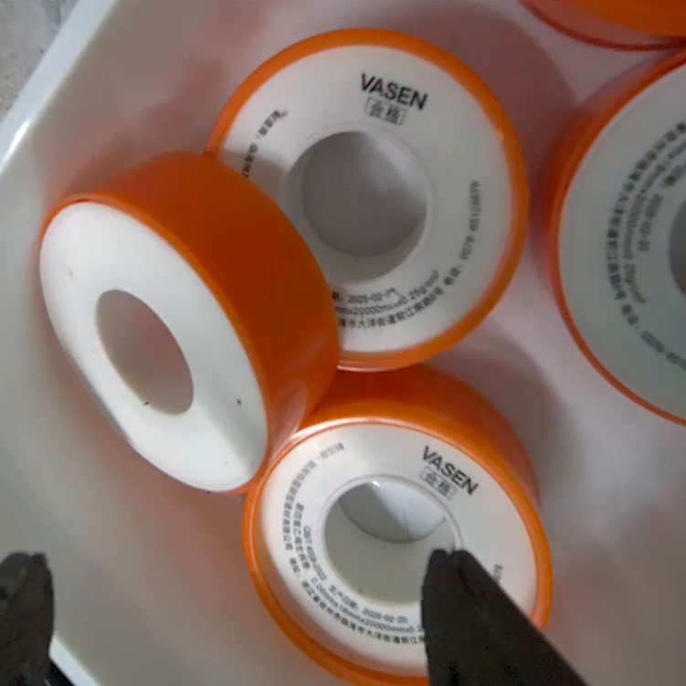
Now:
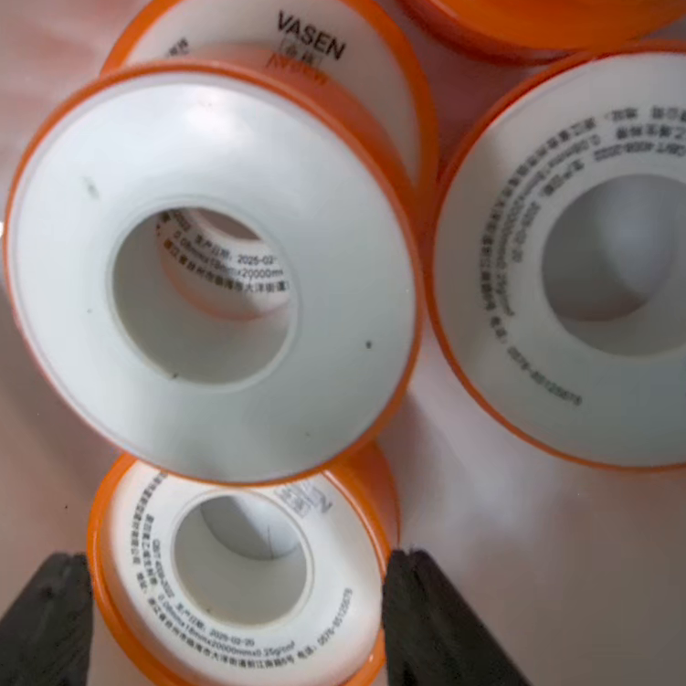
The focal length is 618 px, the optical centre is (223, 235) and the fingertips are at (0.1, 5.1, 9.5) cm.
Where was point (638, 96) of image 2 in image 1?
out of view
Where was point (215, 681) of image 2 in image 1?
[369, 657]
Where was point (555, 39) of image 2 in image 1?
out of view
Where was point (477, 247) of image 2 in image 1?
[602, 241]
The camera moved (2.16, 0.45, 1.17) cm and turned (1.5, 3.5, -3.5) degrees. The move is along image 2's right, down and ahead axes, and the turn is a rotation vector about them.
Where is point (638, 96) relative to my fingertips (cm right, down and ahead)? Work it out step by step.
In image 1: out of view, so can't triangulate
Estimated depth ≈ 10.3 cm
Right of the camera = (x − centre x) × depth / focal length = (638 − 223) × 10.3 / 618 = 6.9 cm
Down from the camera = (y − centre y) × depth / focal length = (96 − 235) × 10.3 / 618 = -2.3 cm
Offset = (right, down, depth) − fingertips = (6.9, -2.3, 10.3) − (0.1, 5.1, 9.5) = (6.8, -7.4, 0.8) cm
Between the fingers? no
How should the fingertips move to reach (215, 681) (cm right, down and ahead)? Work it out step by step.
In image 1: (369, 657)
Lens distortion: small
With the camera's turn undone = (369, 657) rotated by (-1.5, -3.5, 3.5) degrees = (305, 683)
Parallax in x = 305 − 215 = 90 px
Pixels from centre = 305 − 223 = 82 px
Depth = (focal length × move right − pixels from centre × move ahead) / parallax = (618 × 2.16 − 82 × 1.17) / 90 = (1334.88 − 95.94) / 90 = 1238.94 / 90 = 13.8 cm
Right of the camera ≈ -0.2 cm
Down from the camera ≈ 9.3 cm
Offset = (right, down, depth) − fingertips = (-0.2, 9.3, 13.8) − (0.1, 5.1, 9.5) = (-0.3, 4.2, 4.3) cm
Between the fingers? no
